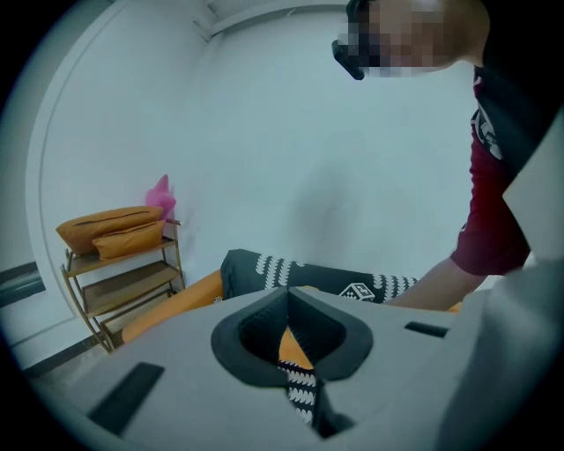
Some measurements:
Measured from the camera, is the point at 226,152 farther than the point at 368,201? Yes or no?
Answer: Yes
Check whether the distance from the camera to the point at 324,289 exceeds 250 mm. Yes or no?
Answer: Yes
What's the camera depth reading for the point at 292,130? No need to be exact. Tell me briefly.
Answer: Roughly 583 mm from the viewpoint.
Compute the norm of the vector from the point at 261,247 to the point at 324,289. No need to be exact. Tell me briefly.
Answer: Close to 387 mm.
